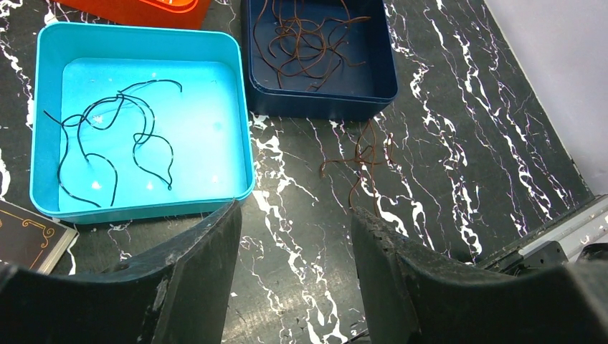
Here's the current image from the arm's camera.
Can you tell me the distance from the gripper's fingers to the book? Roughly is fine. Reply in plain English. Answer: 261 millimetres in a straight line.
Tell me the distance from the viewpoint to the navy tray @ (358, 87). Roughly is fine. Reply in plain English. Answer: The navy tray sits about 433 millimetres away.
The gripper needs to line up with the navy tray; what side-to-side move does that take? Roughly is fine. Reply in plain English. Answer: It comes to 86 millimetres right.
